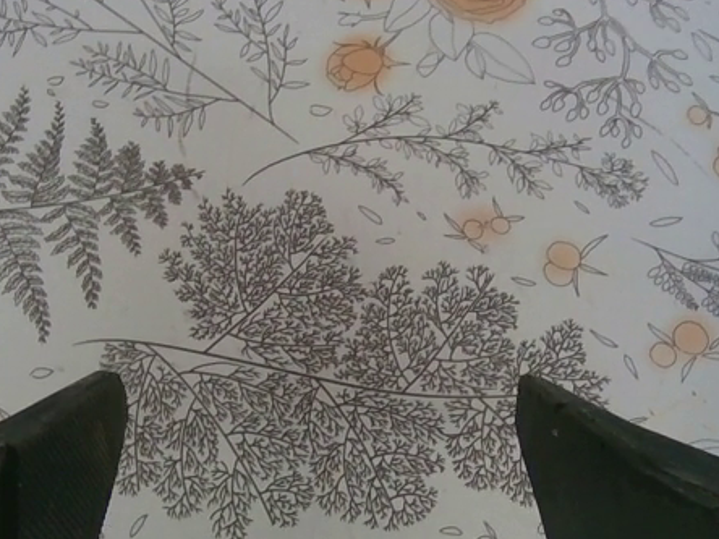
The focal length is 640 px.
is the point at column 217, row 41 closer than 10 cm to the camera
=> No
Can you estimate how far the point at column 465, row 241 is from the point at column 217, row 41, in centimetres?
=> 10.6 cm
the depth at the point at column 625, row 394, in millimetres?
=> 202 mm
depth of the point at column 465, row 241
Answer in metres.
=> 0.207 m
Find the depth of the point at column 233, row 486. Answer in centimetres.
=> 18.3 cm
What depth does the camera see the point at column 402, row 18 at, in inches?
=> 8.7 in
